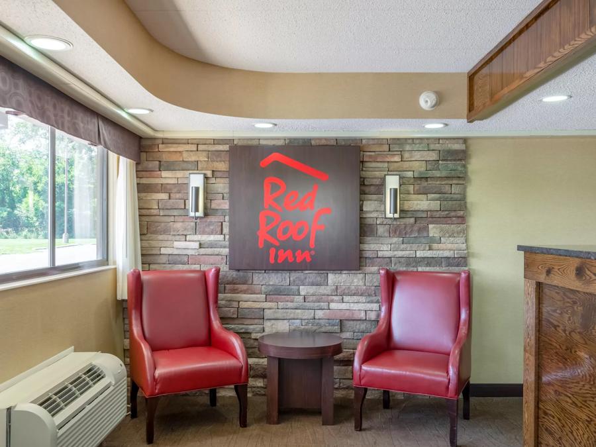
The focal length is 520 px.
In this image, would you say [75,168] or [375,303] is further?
[375,303]

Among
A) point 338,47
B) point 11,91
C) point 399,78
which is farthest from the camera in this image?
point 399,78

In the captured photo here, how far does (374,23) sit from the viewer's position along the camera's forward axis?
2686 millimetres

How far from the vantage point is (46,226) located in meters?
3.04

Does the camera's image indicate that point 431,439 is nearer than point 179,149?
Yes

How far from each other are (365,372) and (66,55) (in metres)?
2.51

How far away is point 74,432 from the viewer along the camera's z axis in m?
2.45

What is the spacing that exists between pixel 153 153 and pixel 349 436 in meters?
2.60

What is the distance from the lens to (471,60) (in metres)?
3.29

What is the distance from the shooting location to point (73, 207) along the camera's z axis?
11.2ft

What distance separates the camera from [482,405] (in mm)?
3963

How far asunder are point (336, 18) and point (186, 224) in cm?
217

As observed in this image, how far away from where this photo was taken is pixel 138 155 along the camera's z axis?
4.16 meters

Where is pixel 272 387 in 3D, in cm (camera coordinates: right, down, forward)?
(-17, 112, 355)

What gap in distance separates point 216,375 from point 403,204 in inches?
77.4

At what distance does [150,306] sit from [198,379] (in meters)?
0.72

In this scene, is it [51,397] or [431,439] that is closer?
[51,397]

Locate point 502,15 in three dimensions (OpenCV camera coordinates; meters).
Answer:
(1.01, -1.02, 2.55)

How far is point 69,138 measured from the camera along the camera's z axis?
3367mm

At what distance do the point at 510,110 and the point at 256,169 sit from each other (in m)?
1.90

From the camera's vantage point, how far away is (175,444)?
319cm

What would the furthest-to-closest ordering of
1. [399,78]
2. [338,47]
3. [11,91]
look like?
[399,78]
[338,47]
[11,91]

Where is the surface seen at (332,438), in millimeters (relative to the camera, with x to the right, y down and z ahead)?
(218, 1371, 3312)
